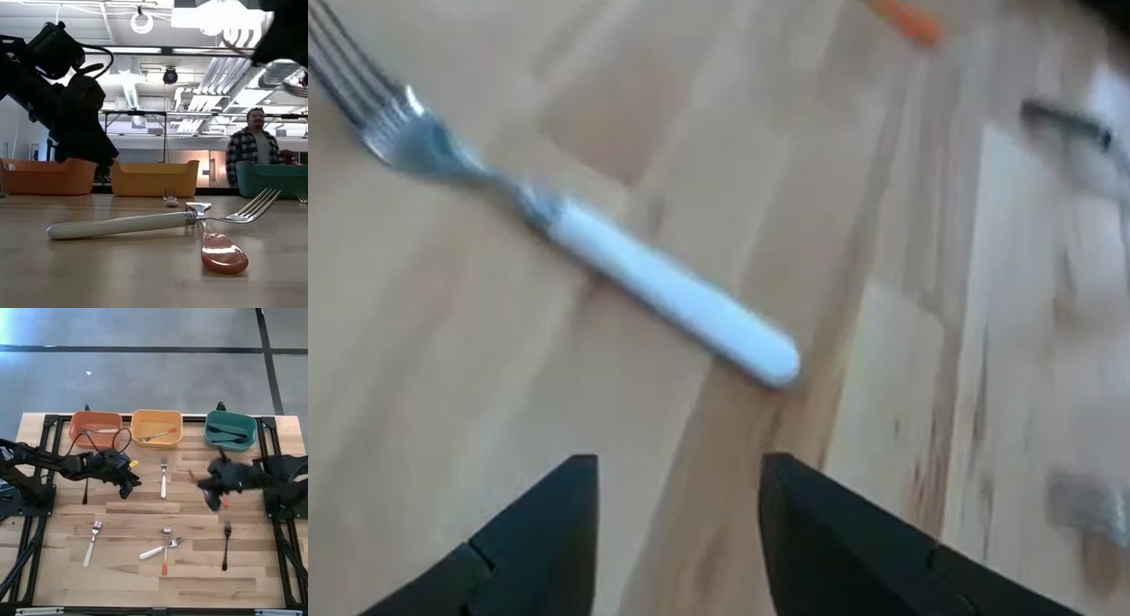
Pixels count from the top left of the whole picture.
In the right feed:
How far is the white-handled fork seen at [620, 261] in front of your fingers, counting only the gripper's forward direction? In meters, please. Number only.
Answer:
0.11
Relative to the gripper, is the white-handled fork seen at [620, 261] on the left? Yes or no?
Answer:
Yes.
